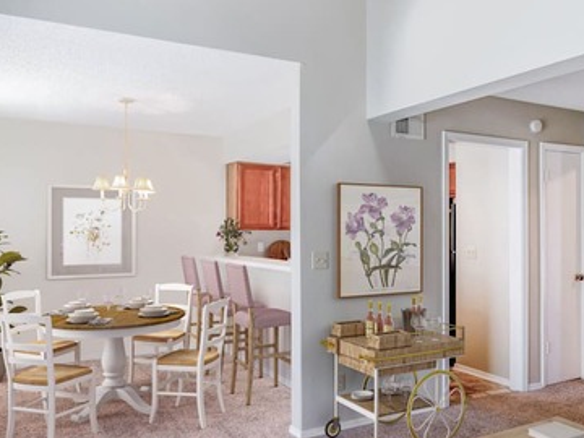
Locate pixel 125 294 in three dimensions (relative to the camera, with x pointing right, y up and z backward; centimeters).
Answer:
(-194, -89, -650)

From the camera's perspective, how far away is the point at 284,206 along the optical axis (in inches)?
294

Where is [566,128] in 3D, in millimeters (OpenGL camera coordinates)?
(2658, 867, -5181)

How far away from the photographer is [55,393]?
3.66 metres

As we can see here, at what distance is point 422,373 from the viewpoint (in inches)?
171

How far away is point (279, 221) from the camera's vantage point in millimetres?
7422

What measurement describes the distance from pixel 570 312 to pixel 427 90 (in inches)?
117

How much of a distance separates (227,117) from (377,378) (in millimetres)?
3360

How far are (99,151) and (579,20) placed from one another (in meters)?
5.16

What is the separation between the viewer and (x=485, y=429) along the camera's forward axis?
388 centimetres

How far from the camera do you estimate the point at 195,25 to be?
11.5ft

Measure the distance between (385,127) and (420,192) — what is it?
1.93 feet

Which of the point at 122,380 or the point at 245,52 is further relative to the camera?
the point at 122,380

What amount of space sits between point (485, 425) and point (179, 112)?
3985 millimetres

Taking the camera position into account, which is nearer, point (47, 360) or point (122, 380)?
point (47, 360)

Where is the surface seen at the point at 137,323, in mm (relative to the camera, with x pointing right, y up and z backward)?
(-1162, -791, -4163)

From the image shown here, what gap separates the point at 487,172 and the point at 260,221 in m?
3.04

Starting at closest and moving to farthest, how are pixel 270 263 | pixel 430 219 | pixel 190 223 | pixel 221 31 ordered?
1. pixel 221 31
2. pixel 430 219
3. pixel 270 263
4. pixel 190 223

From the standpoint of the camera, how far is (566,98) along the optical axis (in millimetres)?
4730

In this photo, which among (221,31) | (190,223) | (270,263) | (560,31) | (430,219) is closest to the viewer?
(560,31)

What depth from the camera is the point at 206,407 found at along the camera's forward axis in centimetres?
447

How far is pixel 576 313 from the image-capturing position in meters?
5.21

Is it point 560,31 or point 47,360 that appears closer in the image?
point 560,31
